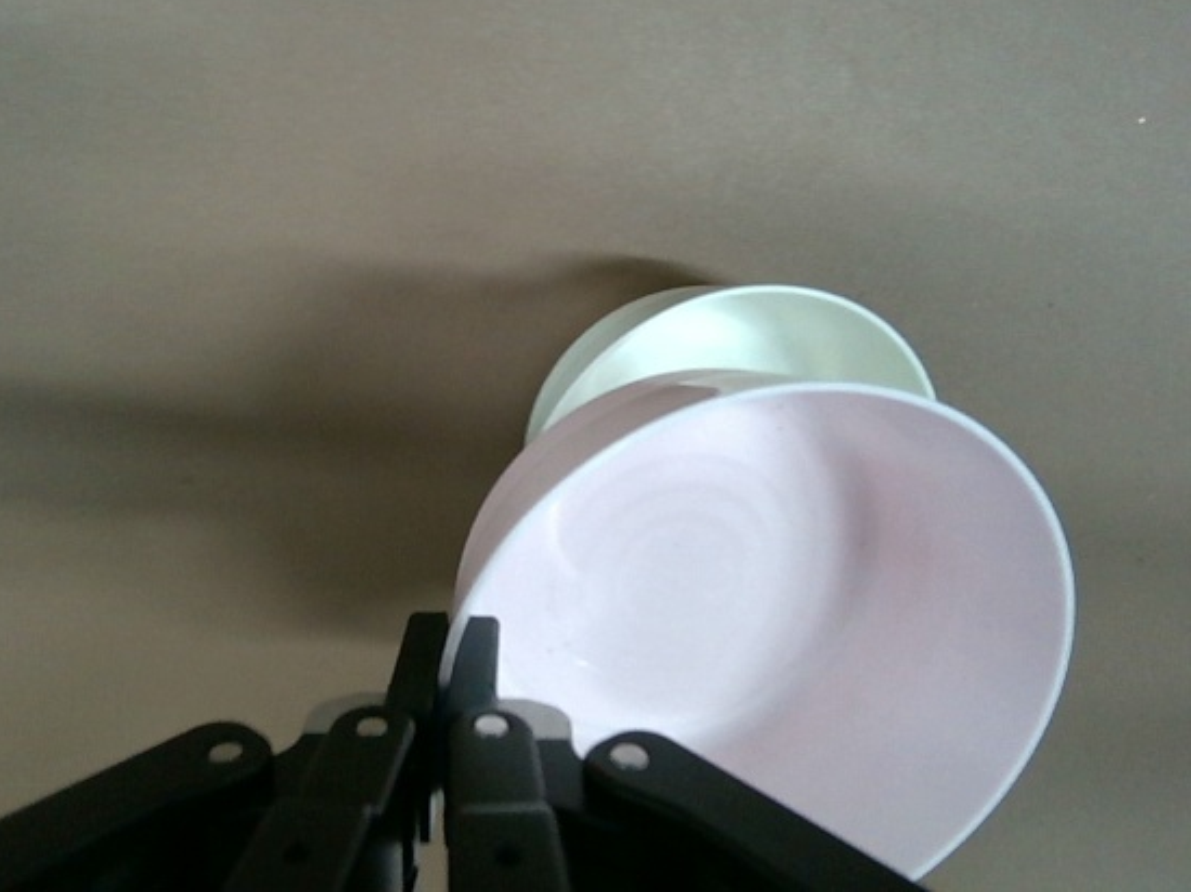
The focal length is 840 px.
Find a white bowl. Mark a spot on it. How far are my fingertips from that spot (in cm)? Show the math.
Where the fingertips would meet: at (452, 699), depth: about 16.4 cm
White bowl: at (789, 330), depth: about 22.7 cm
Forward = object depth - fingertip depth = 22.7 - 16.4 = 6.3 cm
Right of the fingertips: about 8.7 cm
Down from the fingertips: about -7.6 cm
Distance = sqrt(forward^2 + right^2 + down^2) = sqrt(6.3^2 + 8.7^2 + (-7.6)^2) = 13.2 cm
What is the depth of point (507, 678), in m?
0.17
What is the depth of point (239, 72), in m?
0.20
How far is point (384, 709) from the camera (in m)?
0.12
